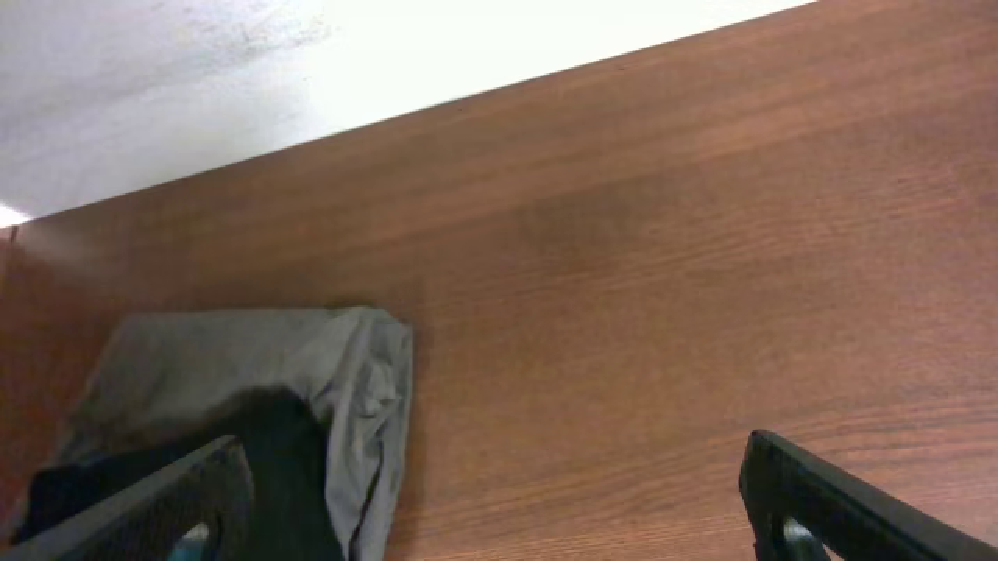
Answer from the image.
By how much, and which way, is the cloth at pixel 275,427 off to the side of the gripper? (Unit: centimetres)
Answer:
16.4 cm to the left.
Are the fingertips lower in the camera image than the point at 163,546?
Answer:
Nope.
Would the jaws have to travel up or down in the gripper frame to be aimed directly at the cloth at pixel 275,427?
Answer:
It's down.
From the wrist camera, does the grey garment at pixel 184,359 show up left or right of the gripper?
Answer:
The grey garment at pixel 184,359? left.
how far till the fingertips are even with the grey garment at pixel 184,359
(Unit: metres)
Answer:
Close to 0.286 m.
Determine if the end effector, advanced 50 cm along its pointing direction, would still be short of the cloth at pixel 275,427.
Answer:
Nope
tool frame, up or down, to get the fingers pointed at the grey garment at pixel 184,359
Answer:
It's down.
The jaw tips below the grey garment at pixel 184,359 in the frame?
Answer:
Yep.
